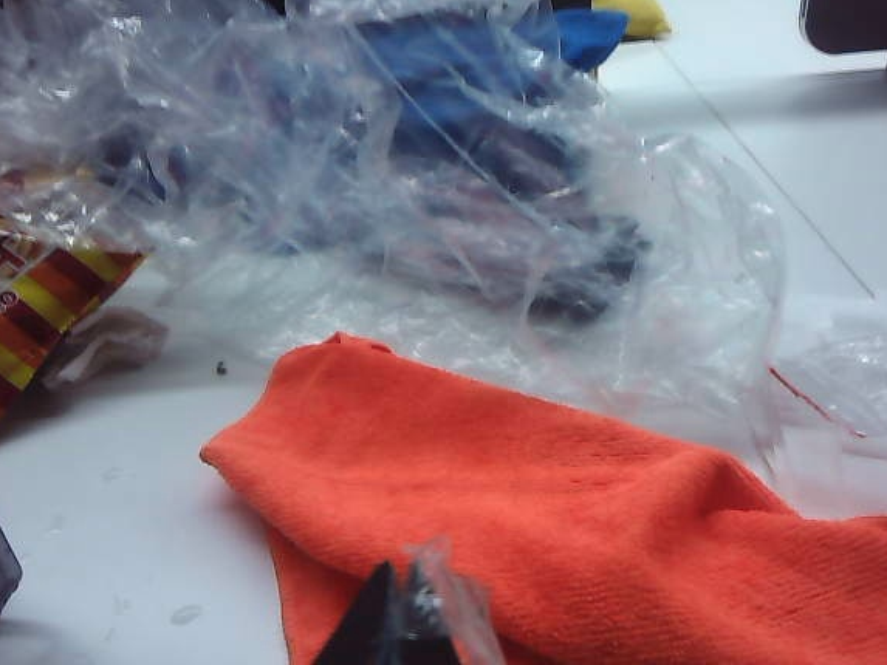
Does the end effector need a leftward or rightward shift to align with the orange cloth at (582, 528)?
Answer:
right
In the direction the gripper is pointing, how far off is the orange cloth at (582, 528), in centimetres? Leave out the unit.
Answer:
9.6
